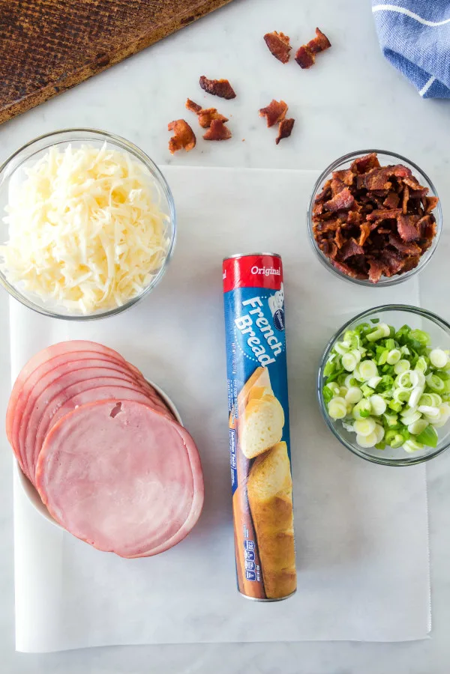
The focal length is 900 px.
| lens-to-bowl of bacon bits seen at 375,217 distance | 26 in |
| the refrigerated dough can seen at 259,427–the bowl of bacon bits seen at 375,217 distance | 7 in |
| the refrigerated dough can seen at 259,427 depth value | 26 in |
